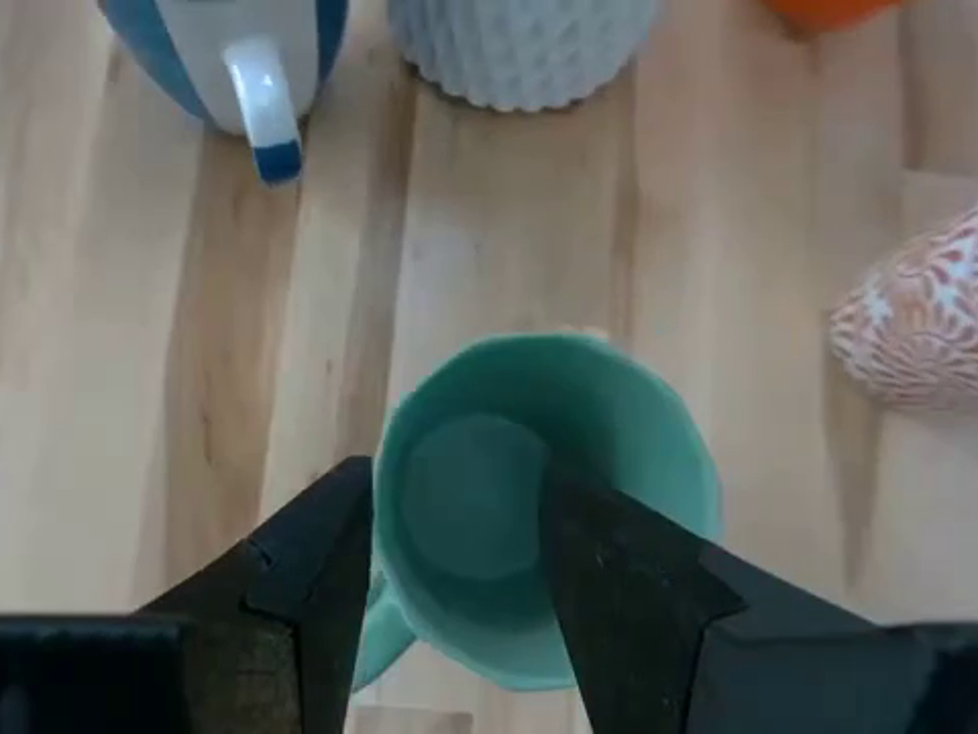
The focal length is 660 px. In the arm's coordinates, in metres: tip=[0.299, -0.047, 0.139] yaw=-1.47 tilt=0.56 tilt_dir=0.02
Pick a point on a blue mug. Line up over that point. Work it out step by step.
Blue mug: at (239, 54)
Going straight down, the gripper lands at: (412, 504)
Error right in the picture: about -0.054 m
Error up in the picture: about 0.127 m
Picture right, in the arm's axes = (cos(yaw), sin(yaw)) = (cos(-1.47), sin(-1.47)) = (0.101, -0.995)
Picture up, in the arm's axes = (-sin(yaw), cos(yaw)) = (0.995, 0.101)
Move = error right * picture right + error up * picture up = -0.054 * (0.101, -0.995) + 0.127 * (0.995, 0.101) = (0.121, 0.067) m
New position = tip + move = (0.299, -0.047) + (0.121, 0.067) = (0.420, 0.020) m
Distance to move = sqrt(0.121^2 + 0.067^2) = 0.138 m
Already lined up (within 0.02 m)? 0.138 >= 0.02, so no
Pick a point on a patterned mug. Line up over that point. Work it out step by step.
Patterned mug: at (940, 327)
Going straight down, the gripper lands at: (412, 504)
Error right in the picture: about 0.173 m
Error up in the picture: about 0.056 m
Picture right, in the arm's axes = (cos(yaw), sin(yaw)) = (cos(-1.47), sin(-1.47)) = (0.101, -0.995)
Picture up, in the arm's axes = (-sin(yaw), cos(yaw)) = (0.995, 0.101)
Move = error right * picture right + error up * picture up = 0.173 * (0.101, -0.995) + 0.056 * (0.995, 0.101) = (0.073, -0.166) m
New position = tip + move = (0.299, -0.047) + (0.073, -0.166) = (0.372, -0.213) m
Distance to move = sqrt(0.073^2 + (-0.166)^2) = 0.181 m
Already lined up (within 0.02 m)? 0.181 >= 0.02, so no
